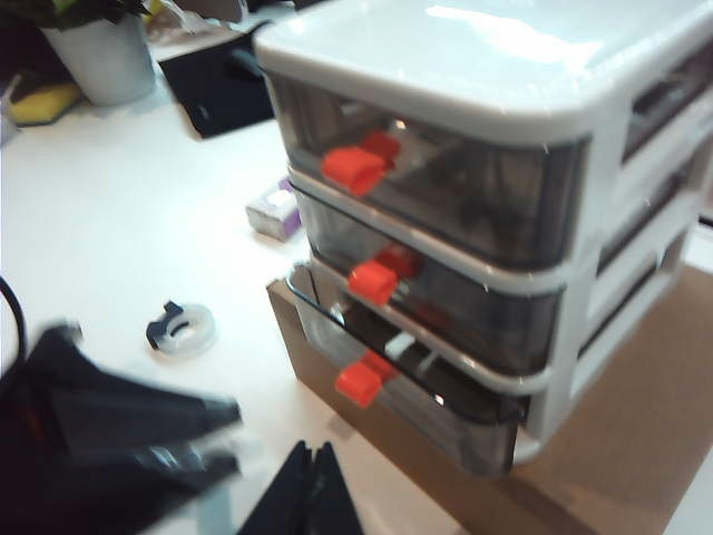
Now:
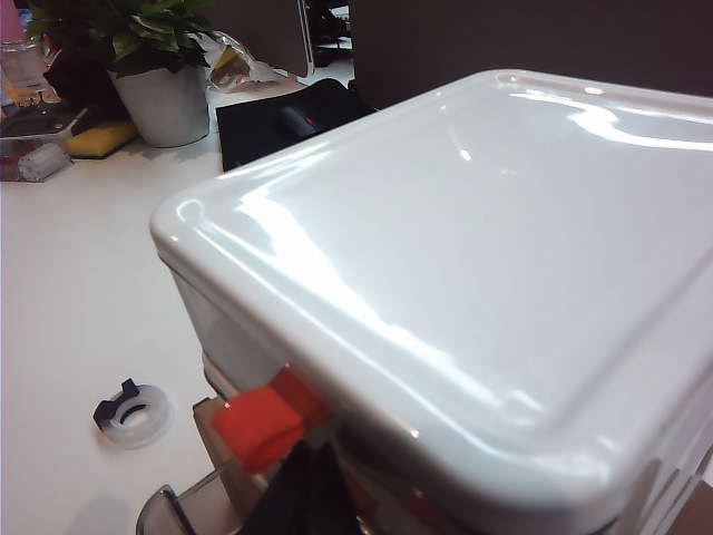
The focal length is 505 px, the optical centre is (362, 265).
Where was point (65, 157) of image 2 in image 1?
[11, 126]
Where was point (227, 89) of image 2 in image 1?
[160, 44]
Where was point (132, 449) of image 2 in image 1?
[190, 357]
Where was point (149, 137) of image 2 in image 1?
[97, 96]
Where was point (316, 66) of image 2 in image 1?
[249, 10]
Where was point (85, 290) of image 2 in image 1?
[85, 241]
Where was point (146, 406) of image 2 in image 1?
[191, 322]
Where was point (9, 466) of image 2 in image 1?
hidden
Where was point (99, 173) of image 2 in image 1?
[53, 137]
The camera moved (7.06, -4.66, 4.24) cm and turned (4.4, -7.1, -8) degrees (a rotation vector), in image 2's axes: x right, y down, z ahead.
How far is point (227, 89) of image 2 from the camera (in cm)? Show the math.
Match in image 1: (160, 44)
Lens distortion: small
With the camera's turn undone = (160, 44) rotated by (-4.4, 7.1, 8) degrees = (262, 76)
Shift in x = 262 − 227 = 35 px
Pixels from centre = 262 − 362 = -100 px
Depth = (focal length × move right − pixels from centre × move ahead) ÷ shift = (505 × 7.06 − (-100) × 4.24) ÷ 35 = (3565.3 − (-424)) ÷ 35 = 3989.3 ÷ 35 = 114.0 cm
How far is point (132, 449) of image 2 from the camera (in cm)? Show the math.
Match in image 1: (190, 357)
Lens distortion: small
With the camera's turn undone = (190, 357) rotated by (-4.4, 7.1, 8) degrees = (242, 373)
Shift in x = 242 − 132 = 110 px
Pixels from centre = 242 − 362 = -120 px
Depth = (focal length × move right − pixels from centre × move ahead) ÷ shift = (505 × 7.06 − (-120) × 4.24) ÷ 110 = (3565.3 − (-508.8)) ÷ 110 = 4074.1 ÷ 110 = 37.0 cm
